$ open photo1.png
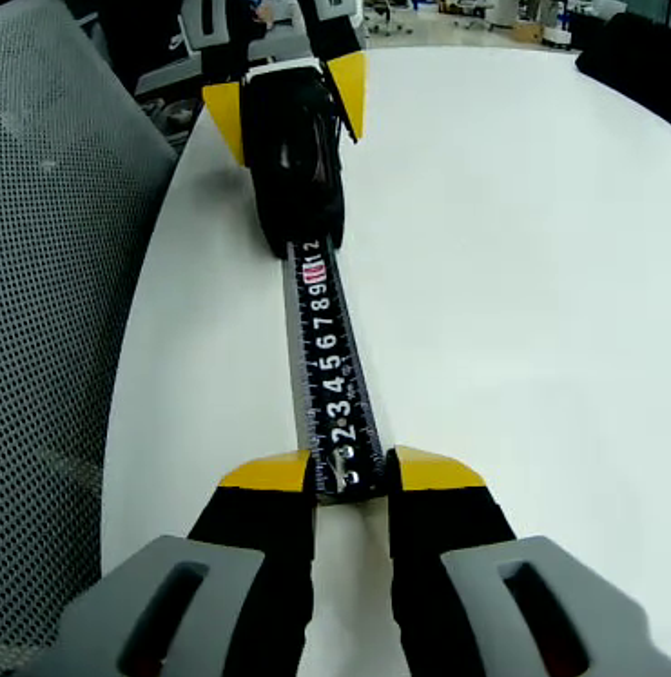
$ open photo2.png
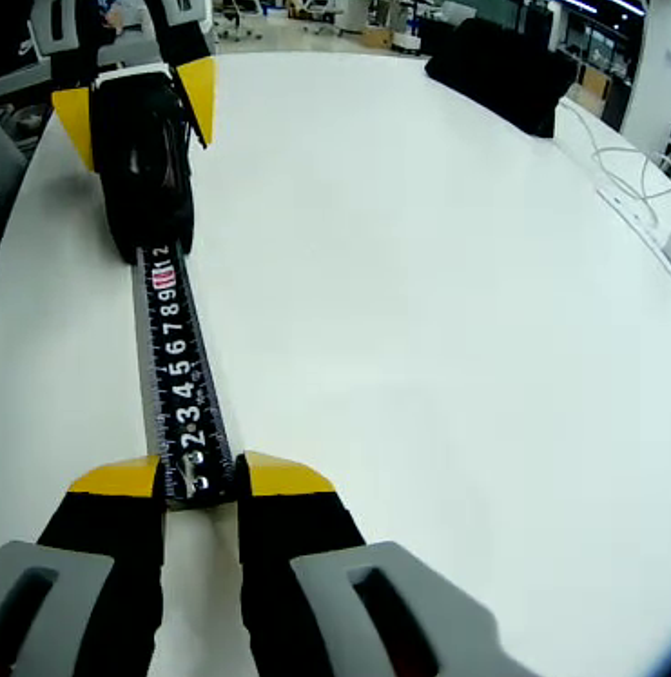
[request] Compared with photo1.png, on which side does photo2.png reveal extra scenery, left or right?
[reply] right
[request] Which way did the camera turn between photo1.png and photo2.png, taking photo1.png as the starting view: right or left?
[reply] right
